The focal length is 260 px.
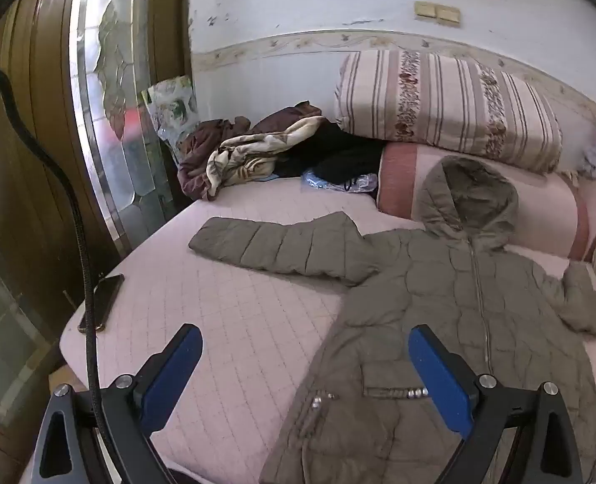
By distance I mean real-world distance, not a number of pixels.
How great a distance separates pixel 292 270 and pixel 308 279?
0.035 metres

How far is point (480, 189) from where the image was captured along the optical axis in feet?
1.677

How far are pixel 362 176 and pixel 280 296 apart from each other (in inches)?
20.39

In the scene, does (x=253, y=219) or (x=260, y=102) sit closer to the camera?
(x=253, y=219)

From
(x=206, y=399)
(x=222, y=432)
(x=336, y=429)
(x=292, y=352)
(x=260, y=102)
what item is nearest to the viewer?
(x=336, y=429)

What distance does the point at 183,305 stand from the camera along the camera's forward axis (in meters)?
0.434

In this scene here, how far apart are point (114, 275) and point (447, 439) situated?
2.383ft

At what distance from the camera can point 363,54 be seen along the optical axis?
67.3 centimetres

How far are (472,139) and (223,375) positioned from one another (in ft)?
2.653

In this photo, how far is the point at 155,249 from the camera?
62.1 cm

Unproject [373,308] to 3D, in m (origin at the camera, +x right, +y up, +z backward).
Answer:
(0.117, -0.103, -0.376)

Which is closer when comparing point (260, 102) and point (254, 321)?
point (254, 321)

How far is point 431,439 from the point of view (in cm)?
19.0

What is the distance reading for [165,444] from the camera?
0.693ft

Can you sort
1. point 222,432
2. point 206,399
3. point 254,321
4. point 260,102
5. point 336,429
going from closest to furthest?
1. point 336,429
2. point 222,432
3. point 206,399
4. point 254,321
5. point 260,102

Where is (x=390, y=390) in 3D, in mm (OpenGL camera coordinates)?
(108, -175, -252)

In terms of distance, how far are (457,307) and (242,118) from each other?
1158 millimetres

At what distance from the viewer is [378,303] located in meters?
0.383

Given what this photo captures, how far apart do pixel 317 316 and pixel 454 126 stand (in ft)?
2.092

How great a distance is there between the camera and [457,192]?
53.2cm

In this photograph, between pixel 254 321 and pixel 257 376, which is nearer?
pixel 257 376

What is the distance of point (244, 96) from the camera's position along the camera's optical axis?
107.7 centimetres

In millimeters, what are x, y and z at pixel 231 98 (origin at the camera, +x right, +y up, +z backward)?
(-335, 721, -1115)
